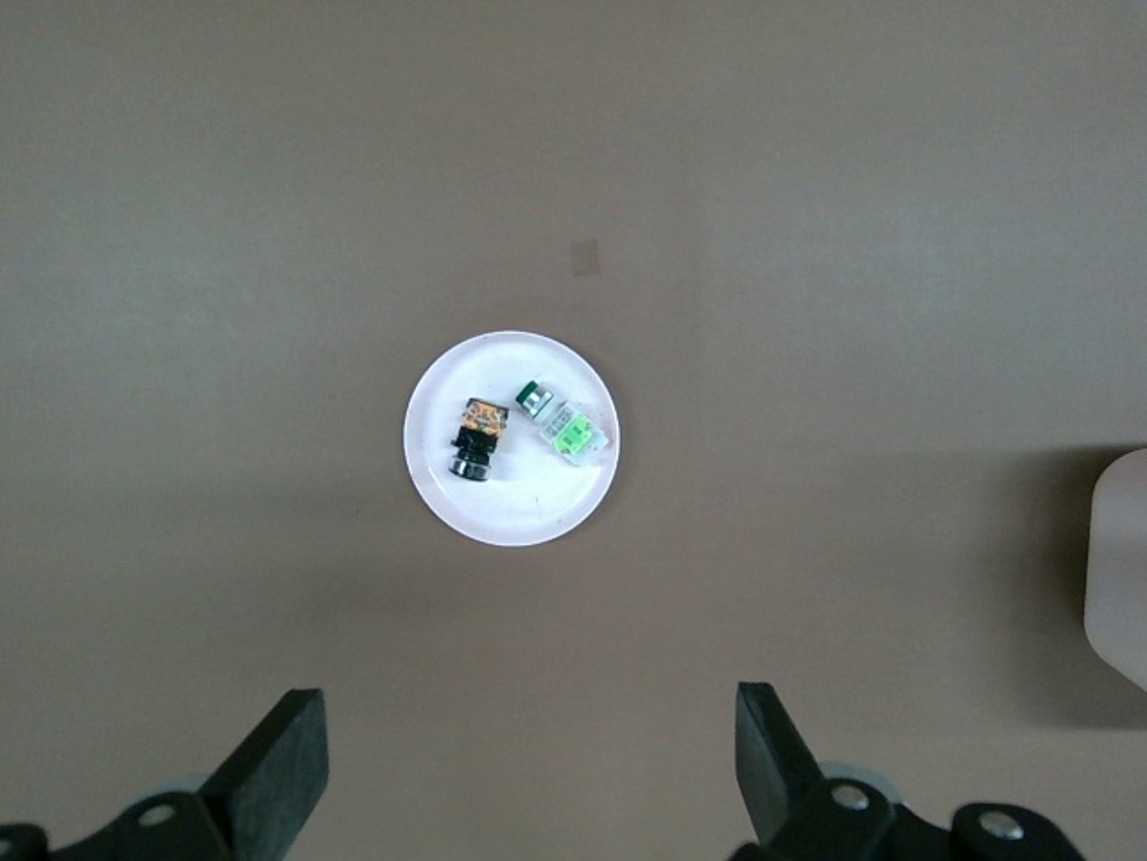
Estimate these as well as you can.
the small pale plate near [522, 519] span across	188 mm.
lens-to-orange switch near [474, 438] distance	583 mm.
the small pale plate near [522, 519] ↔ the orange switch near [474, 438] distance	88 mm.
